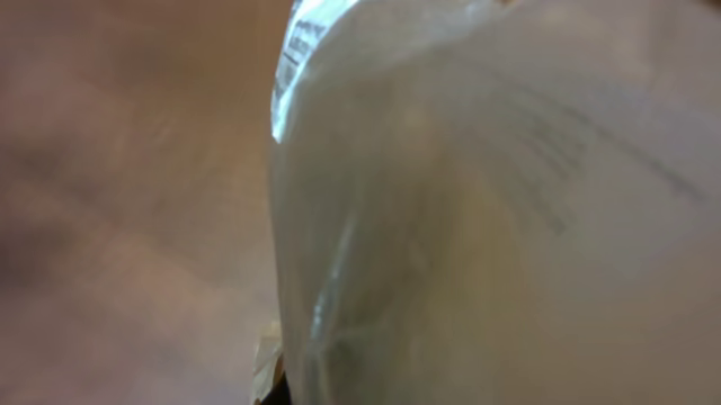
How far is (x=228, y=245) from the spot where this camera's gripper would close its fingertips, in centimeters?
31.9

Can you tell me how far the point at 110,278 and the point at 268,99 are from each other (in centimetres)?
25.9

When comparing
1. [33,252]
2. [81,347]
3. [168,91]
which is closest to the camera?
[81,347]

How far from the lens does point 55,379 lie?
0.330 metres

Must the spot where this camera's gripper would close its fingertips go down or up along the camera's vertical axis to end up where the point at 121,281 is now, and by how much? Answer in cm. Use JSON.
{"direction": "down", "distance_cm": 4.6}

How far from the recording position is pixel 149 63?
450 millimetres

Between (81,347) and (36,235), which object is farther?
(36,235)

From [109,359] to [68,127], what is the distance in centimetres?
26.2

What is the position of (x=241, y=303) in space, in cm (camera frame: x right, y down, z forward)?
(-11.6, 10.3, 36.6)

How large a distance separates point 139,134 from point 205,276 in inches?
7.35

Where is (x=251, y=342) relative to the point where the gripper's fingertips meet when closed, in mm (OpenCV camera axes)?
(-103, 103, 260)

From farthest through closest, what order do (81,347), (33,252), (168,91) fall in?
1. (168,91)
2. (33,252)
3. (81,347)

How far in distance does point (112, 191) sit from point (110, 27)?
229mm

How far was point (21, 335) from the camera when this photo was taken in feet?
1.115

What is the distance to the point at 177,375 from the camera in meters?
0.340

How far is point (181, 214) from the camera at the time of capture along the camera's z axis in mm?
390

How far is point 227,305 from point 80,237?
169 mm

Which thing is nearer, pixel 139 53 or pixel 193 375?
pixel 193 375

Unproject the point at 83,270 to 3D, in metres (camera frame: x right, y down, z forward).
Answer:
(-0.274, 0.070, 0.363)

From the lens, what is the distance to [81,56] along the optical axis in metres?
0.445

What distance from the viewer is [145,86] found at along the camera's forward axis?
0.439m

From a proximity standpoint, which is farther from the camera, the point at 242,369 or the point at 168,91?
the point at 168,91

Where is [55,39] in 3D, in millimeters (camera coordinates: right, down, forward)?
(-374, -200, 450)

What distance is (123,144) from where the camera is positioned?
1.349 ft

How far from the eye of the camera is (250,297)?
368mm

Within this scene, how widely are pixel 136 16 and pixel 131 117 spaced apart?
0.503 feet
